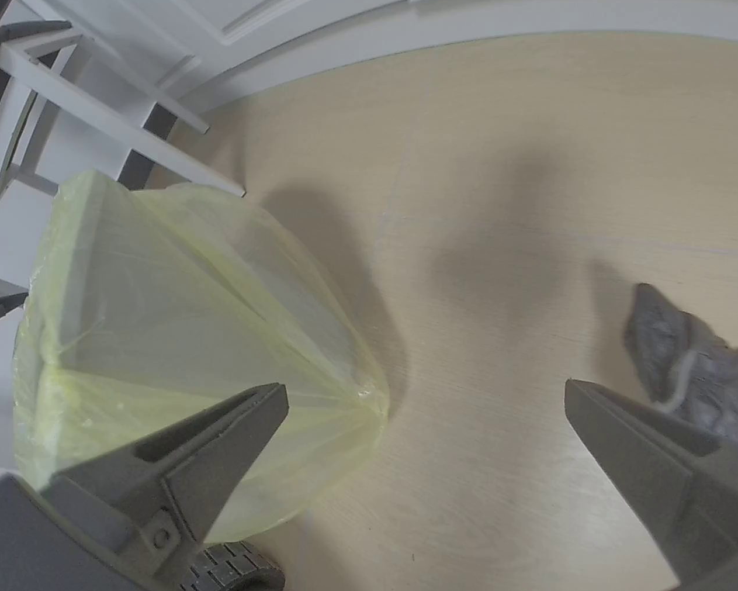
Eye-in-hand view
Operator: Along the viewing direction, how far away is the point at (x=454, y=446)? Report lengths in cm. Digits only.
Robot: 23.6
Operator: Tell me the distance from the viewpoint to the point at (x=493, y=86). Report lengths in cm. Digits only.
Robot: 26.1
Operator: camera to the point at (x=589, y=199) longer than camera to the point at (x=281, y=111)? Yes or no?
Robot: No.
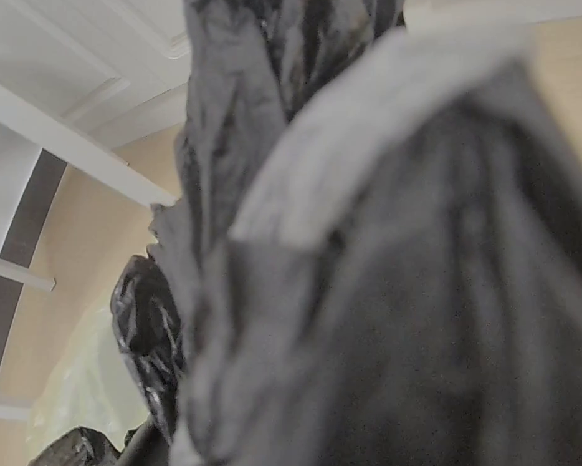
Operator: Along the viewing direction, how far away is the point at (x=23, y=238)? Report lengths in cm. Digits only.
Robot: 68.9
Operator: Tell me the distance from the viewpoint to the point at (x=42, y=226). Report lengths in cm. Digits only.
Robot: 73.4
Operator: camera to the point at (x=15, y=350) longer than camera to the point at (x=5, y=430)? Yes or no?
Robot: Yes.
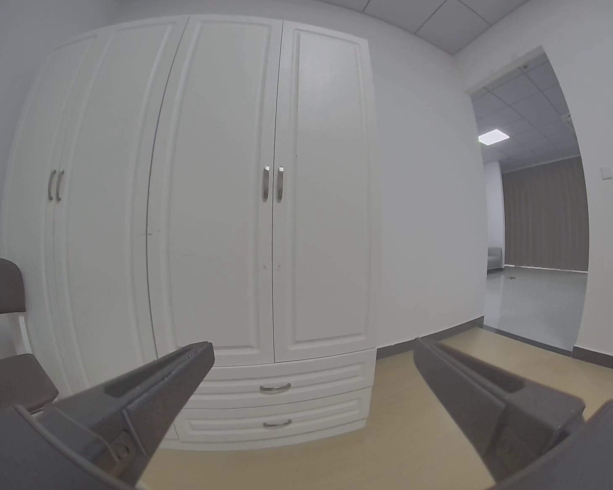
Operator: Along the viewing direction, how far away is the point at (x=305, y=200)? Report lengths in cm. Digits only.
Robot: 70.5
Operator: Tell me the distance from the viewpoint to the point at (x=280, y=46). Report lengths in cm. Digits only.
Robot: 65.4
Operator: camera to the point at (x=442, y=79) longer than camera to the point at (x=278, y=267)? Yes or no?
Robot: Yes.
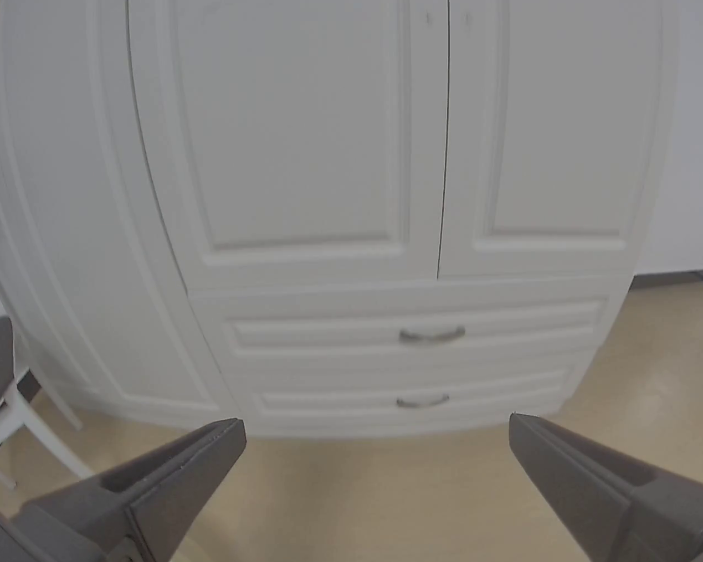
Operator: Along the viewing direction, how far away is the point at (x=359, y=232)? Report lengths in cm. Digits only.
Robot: 38.2
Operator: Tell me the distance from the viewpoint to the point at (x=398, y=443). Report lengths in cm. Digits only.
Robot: 63.7
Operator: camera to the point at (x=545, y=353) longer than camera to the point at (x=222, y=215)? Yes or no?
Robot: Yes.
